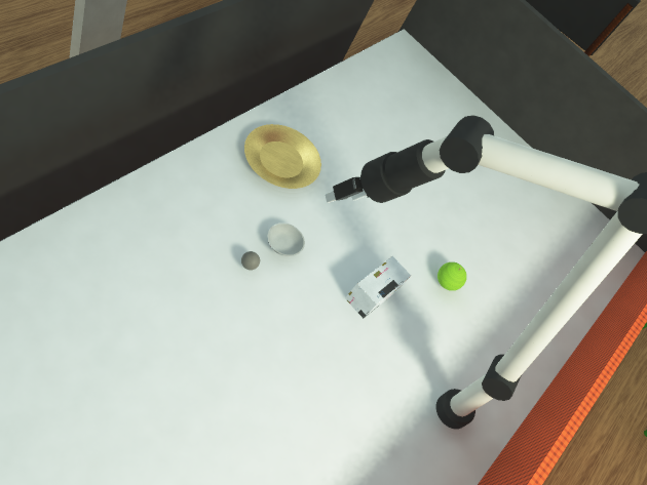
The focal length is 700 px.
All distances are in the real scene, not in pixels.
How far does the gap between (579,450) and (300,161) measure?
161.8 centimetres

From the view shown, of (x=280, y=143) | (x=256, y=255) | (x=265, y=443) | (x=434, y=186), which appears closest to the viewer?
(x=265, y=443)

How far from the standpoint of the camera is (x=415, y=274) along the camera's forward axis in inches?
65.07

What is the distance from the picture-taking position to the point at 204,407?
4.263ft

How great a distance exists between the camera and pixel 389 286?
4.972 feet

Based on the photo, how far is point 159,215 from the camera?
1484 mm

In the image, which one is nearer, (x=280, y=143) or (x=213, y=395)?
(x=213, y=395)

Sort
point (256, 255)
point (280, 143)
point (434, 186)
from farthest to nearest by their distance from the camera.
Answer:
point (434, 186)
point (280, 143)
point (256, 255)

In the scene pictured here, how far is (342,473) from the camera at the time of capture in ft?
4.358

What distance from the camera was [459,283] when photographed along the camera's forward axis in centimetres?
162.1

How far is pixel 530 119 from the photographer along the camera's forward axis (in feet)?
6.655

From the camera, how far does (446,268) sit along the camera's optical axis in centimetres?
162.8

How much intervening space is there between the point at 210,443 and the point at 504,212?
102.0 cm

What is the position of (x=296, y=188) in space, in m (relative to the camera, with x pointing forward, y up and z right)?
(1.636, 0.126, -0.063)

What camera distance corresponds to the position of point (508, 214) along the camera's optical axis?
6.167 feet

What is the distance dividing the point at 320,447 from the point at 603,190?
0.713 meters

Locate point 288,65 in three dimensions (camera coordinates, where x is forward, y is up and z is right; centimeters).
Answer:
(208.2, 52.4, -10.5)

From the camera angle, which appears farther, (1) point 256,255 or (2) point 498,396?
(1) point 256,255

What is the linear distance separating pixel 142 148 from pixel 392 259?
2.343ft

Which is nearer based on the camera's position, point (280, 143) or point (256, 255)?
point (256, 255)

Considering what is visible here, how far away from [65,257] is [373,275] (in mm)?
626

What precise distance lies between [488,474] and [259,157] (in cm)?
86.0

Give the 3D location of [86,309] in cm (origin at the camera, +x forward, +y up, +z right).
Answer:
(131.8, -12.5, -44.3)
